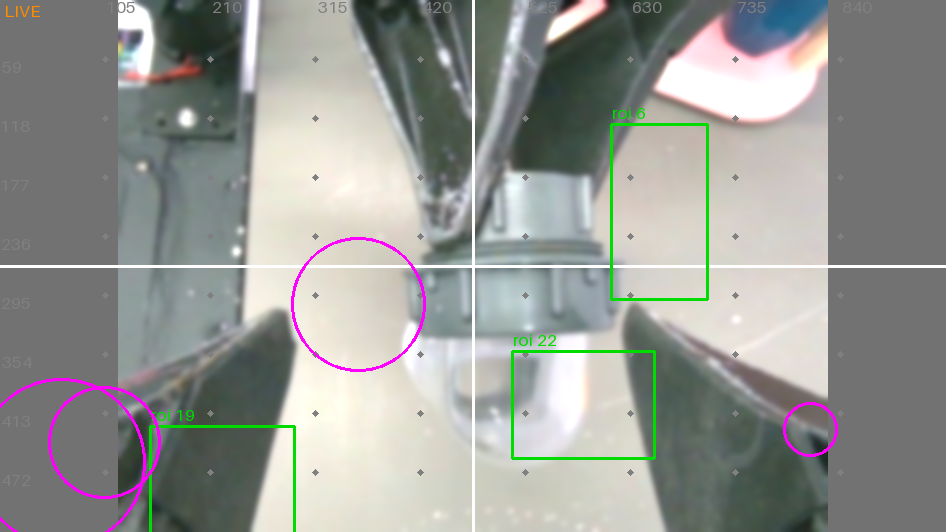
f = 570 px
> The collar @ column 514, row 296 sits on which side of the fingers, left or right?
right
